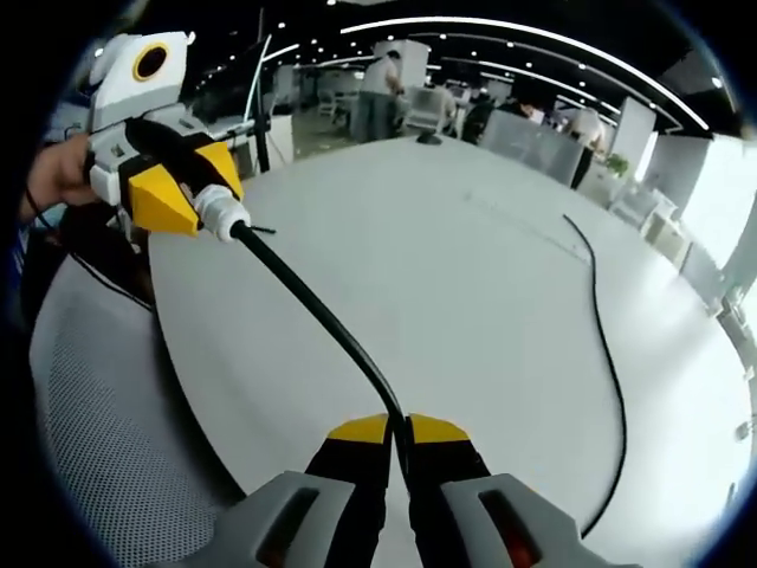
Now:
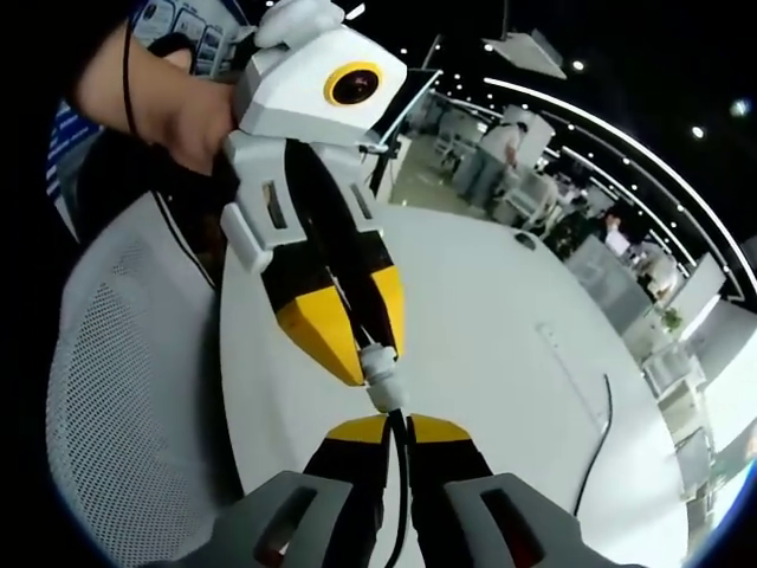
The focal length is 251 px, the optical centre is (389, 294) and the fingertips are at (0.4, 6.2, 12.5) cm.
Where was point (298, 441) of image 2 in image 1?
[265, 406]
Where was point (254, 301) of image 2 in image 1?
[181, 287]
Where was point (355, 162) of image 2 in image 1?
[179, 109]
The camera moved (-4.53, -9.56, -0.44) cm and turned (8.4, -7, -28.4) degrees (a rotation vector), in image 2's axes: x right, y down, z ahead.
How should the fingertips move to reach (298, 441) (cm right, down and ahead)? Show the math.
Same point in image 1: (265, 406)
Lens distortion: too large to triangulate
Estimated depth: about 20.4 cm
Right of the camera: about -8.9 cm
Down from the camera: about 14.5 cm
Offset = (right, down, depth) - fingertips = (-8.9, 14.5, 20.4) - (0.4, 6.2, 12.5) = (-9.3, 8.3, 7.9) cm
Is that point where the fingertips would close? no
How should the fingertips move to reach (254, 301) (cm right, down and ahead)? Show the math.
Same point in image 1: (181, 287)
Lens distortion: too large to triangulate
Estimated depth: about 29.9 cm
Right of the camera: about -17.9 cm
Down from the camera: about 0.9 cm
Offset = (right, down, depth) - fingertips = (-17.9, 0.9, 29.9) - (0.4, 6.2, 12.5) = (-18.3, -5.3, 17.4) cm
Is that point where the fingertips would close? no
